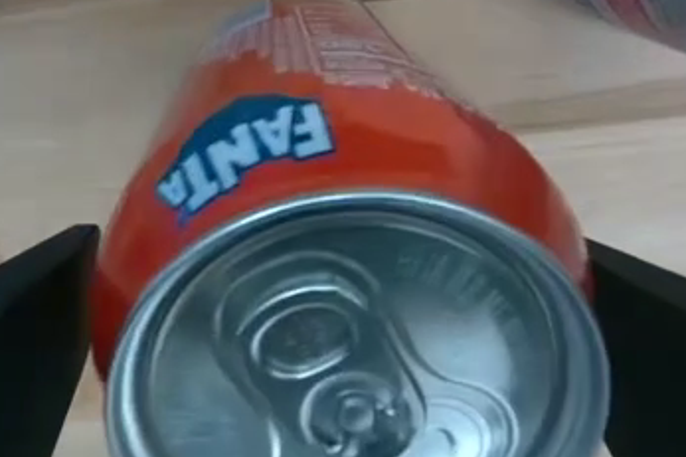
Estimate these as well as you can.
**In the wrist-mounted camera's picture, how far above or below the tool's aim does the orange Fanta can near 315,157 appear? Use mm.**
30 millimetres up

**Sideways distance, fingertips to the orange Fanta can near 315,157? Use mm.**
4 millimetres to the left

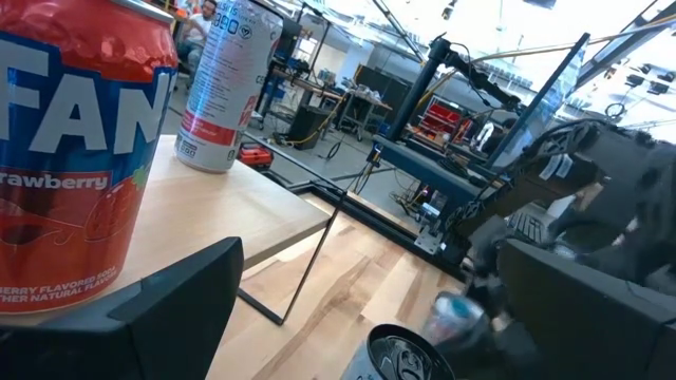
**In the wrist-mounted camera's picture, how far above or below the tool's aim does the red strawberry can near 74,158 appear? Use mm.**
28 millimetres up

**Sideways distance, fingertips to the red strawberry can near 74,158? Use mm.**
99 millimetres to the left

